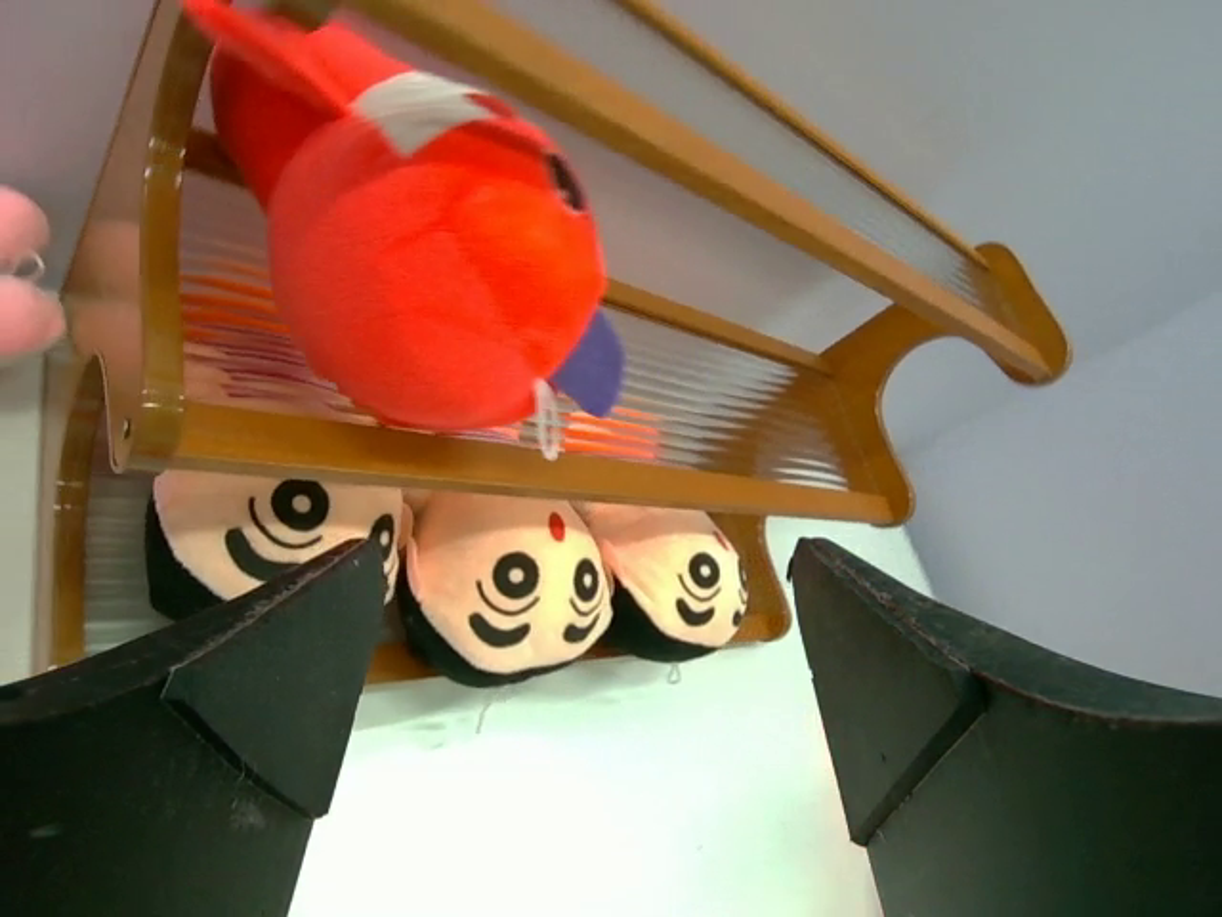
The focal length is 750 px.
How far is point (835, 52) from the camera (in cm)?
37.5
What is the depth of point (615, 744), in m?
0.478
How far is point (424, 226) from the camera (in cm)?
21.2
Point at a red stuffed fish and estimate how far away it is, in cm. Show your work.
Pixel: (434, 256)
Endpoints: (270, 250), (559, 151)
Span in the image = √((559 − 270)² + (250 − 151)²) = 305 px
Physical span ≈ 9.6 cm
Depth = focal length × physical span / span in the image = 750 × 9.6 / 305 = 23.6 cm
